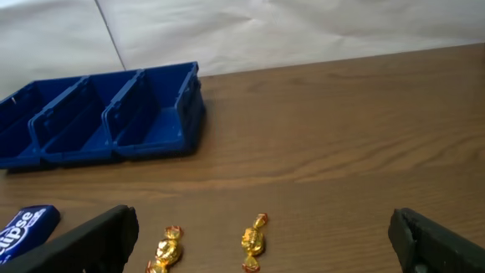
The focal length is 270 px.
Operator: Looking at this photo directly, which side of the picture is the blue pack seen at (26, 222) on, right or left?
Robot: left
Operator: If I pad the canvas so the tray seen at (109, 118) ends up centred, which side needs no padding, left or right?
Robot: right
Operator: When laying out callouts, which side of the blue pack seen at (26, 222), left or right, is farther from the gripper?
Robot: left
